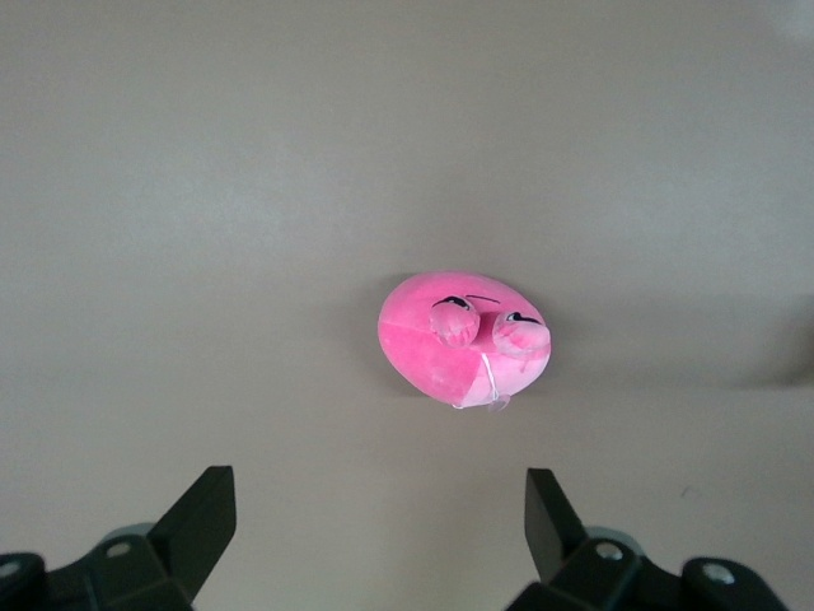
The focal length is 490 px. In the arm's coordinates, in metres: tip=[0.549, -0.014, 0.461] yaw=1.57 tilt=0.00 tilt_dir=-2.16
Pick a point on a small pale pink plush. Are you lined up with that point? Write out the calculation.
Small pale pink plush: pixel (467, 340)
Going straight down, the gripper lands at: (402, 342)
Error right in the image ≈ 0.058 m
Error up in the image ≈ 0.012 m
Image right, in the arm's axes = (cos(yaw), sin(yaw)) = (cos(1.57), sin(1.57)) = (0.001, 1.000)
Image up, in the arm's axes = (-sin(yaw), cos(yaw)) = (-1.000, 0.001)
Move = error right × image right + error up × image up = 0.058 × (0.001, 1.000) + 0.012 × (-1.000, 0.001) = (-0.012, 0.058) m
Target = tip + move = (0.549, -0.014) + (-0.012, 0.058) = (0.537, 0.044) m
Distance to move = √((-0.012)² + 0.058²) = 0.059 m
Lined up (within 0.02 m)? 0.059 ≥ 0.02, so no
